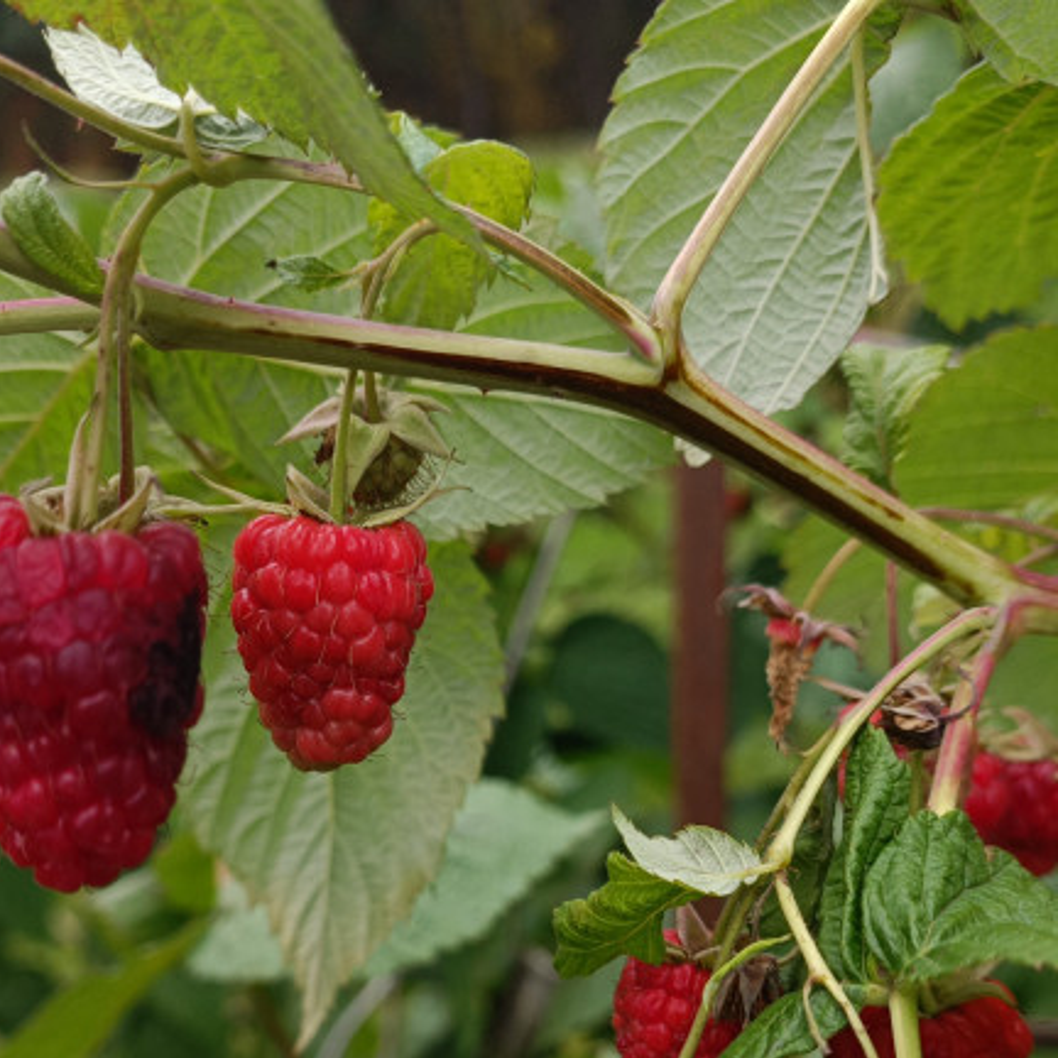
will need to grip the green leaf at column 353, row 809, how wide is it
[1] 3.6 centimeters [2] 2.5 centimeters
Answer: [2]
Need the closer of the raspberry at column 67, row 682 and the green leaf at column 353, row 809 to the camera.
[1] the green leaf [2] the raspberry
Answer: [2]
